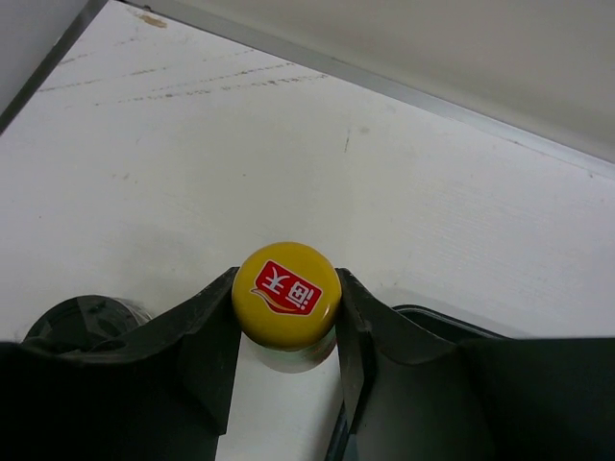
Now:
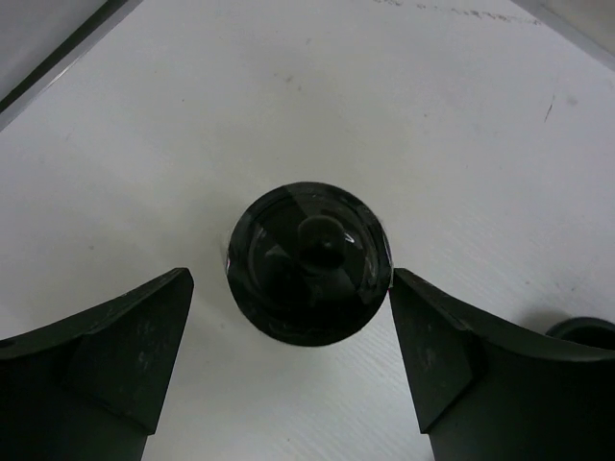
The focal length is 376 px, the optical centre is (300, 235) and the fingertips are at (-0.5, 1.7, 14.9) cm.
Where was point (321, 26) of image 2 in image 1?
[146, 126]
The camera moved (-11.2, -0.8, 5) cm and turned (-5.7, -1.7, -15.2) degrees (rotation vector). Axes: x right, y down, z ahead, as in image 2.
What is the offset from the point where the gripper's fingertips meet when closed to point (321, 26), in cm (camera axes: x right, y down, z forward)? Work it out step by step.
Match in image 1: (146, 126)
Lens distortion: small
Corrected for the turn = (146, 126) rotated by (5.7, 1.7, 15.2) degrees = (193, 49)
Disparity in x = 193 − 321 = -128 px
Pixels from centre = 193 − 300 = -107 px
Depth = (focal length × move right − pixels from centre × move ahead) ÷ disparity = (376 × (-11.2) − (-107) × 5) ÷ (-128) = (-4211.2 − (-535)) ÷ (-128) = -3676.2 ÷ (-128) = 28.7 cm
Right of the camera ≈ 1.6 cm
Down from the camera ≈ -16.1 cm
Offset = (right, down, depth) − fingertips = (1.6, -16.1, 28.7) − (-0.5, 1.7, 14.9) = (2.1, -17.8, 13.8) cm
Between the fingers? no
